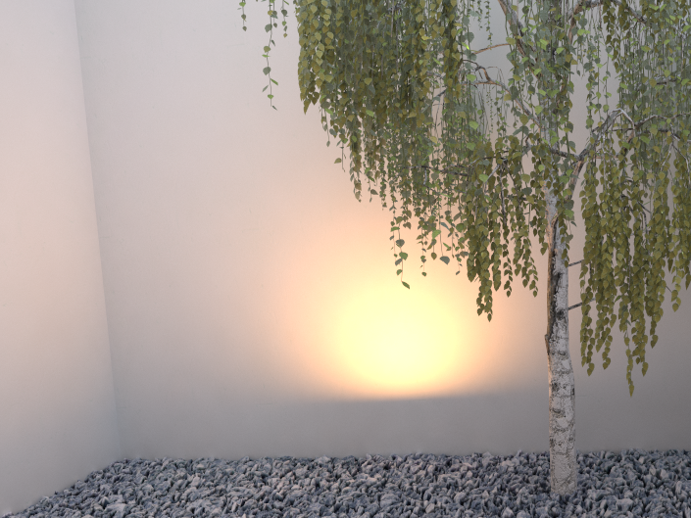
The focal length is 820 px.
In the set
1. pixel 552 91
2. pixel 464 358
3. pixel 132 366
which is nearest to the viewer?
pixel 552 91

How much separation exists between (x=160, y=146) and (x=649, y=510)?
9.60 feet

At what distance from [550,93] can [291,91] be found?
5.95 ft

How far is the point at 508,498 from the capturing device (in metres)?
3.27

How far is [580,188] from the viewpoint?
371 cm

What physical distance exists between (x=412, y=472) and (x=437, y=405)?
1.22 ft

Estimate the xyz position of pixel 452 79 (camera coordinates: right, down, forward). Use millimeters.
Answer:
(286, -497, 2315)

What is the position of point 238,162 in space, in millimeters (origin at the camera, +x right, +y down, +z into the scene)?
(-504, -464, 4269)

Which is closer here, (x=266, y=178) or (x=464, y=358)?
(x=464, y=358)

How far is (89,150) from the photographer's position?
14.9 ft

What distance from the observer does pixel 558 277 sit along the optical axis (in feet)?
10.6

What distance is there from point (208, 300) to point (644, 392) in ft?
7.27

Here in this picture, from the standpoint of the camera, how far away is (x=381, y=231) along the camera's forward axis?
405 centimetres

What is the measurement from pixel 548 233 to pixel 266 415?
1834 mm

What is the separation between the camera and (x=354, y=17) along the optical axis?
92.9 inches

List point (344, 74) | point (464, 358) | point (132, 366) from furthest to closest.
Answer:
point (132, 366), point (464, 358), point (344, 74)

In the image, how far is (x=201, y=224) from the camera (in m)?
4.36

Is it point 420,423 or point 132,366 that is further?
point 132,366

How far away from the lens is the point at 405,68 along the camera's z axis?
8.04 feet

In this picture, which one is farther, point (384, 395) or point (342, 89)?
point (384, 395)

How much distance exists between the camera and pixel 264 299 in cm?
428

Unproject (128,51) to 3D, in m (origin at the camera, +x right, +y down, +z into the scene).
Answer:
(-1.03, -1.00, 4.42)

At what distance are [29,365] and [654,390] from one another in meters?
2.82
